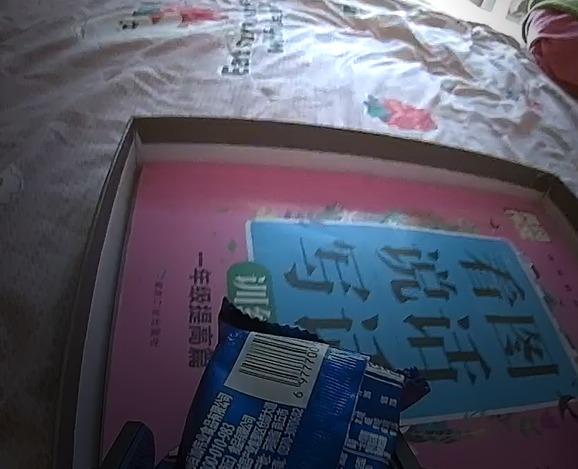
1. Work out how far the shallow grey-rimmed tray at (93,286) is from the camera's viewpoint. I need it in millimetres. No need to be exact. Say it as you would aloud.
One hundred forty-eight millimetres.
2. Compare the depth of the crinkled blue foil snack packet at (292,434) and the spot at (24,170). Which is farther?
The spot at (24,170).
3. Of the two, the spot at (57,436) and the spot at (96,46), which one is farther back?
The spot at (96,46).
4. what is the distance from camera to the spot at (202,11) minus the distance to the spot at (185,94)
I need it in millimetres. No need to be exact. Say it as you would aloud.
One hundred forty-seven millimetres.
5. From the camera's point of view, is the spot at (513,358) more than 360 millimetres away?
Nope.
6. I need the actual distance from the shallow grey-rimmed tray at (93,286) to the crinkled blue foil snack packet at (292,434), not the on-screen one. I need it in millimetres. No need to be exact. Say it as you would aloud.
Ninety-eight millimetres.
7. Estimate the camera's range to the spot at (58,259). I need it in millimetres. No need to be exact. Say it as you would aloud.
One hundred seventy-eight millimetres.
